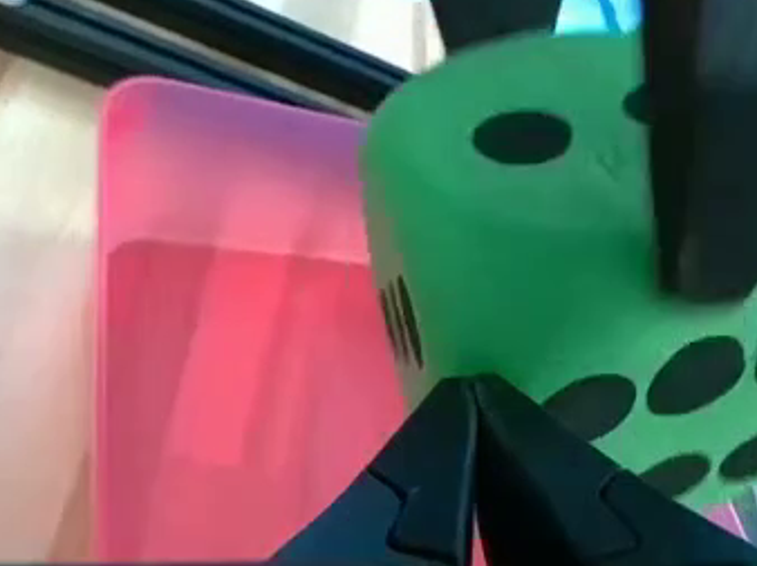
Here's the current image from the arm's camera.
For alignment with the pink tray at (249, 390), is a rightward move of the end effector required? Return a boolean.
False
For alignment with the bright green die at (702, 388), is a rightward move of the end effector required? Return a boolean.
True
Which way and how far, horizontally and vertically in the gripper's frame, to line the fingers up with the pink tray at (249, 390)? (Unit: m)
Left by 0.068m; down by 0.064m.
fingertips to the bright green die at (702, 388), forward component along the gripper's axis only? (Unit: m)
About 0.007m.
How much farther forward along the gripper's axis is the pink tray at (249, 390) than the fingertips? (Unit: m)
About 0.127m.
